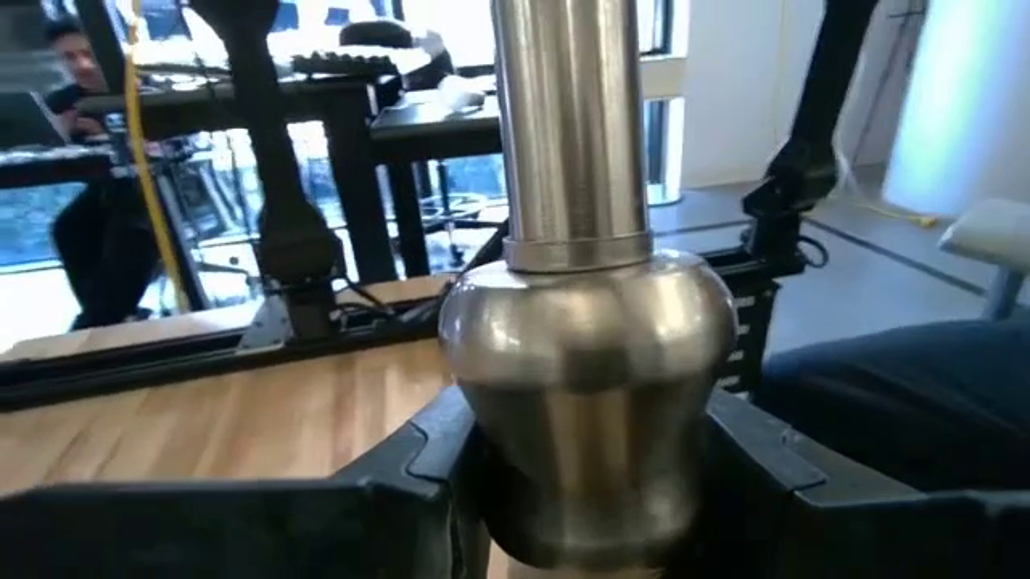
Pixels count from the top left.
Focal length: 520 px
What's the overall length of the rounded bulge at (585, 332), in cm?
4.1 cm
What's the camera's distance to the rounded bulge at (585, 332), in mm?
64 mm
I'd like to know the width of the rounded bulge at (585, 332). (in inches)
0.6 in
